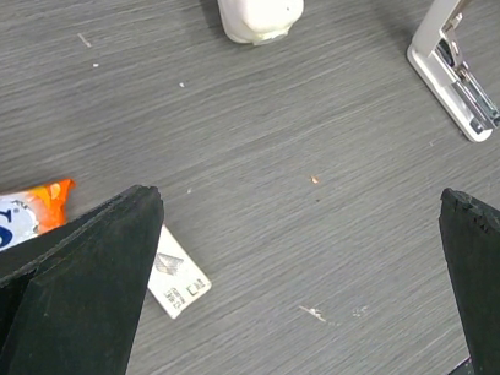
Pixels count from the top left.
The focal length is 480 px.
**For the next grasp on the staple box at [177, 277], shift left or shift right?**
left

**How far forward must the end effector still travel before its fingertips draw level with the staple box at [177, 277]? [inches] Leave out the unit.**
1.7

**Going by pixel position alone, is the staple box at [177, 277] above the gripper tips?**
no

